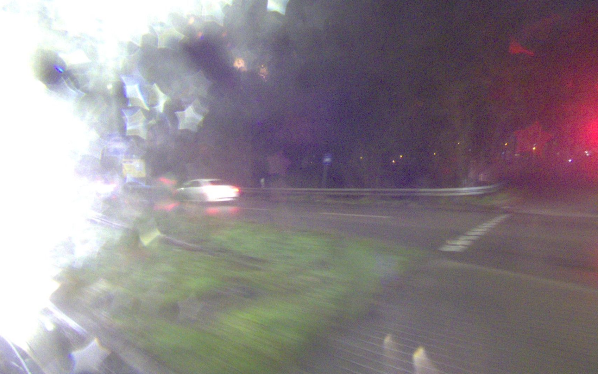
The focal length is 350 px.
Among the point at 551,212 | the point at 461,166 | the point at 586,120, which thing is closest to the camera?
the point at 551,212

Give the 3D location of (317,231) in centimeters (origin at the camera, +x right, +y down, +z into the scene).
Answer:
(40, 95, 773)

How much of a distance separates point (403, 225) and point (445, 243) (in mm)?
2699

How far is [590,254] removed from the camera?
18.1 ft

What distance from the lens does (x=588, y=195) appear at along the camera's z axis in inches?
633

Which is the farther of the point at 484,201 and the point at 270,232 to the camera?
the point at 484,201

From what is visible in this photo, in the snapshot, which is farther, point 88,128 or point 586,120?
point 586,120

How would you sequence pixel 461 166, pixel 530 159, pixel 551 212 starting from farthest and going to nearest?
pixel 530 159 > pixel 461 166 > pixel 551 212

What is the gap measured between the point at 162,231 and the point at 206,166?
28.2m

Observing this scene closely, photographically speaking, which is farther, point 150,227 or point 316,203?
point 316,203

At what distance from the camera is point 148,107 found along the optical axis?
9515 mm

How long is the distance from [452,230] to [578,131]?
2714cm

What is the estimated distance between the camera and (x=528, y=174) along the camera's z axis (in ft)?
143

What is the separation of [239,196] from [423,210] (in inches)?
357

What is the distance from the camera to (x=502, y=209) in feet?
44.2

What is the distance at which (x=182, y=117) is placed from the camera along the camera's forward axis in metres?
48.2

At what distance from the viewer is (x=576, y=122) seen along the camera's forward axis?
1148 inches

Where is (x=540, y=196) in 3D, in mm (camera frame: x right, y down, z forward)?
(11555, 439, 16900)

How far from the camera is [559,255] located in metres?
5.68

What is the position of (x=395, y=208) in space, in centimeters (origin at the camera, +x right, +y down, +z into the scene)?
(430, 93, 1566)

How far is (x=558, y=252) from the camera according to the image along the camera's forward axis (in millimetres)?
5837

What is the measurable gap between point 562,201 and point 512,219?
19.8 ft

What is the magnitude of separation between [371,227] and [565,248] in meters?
4.15
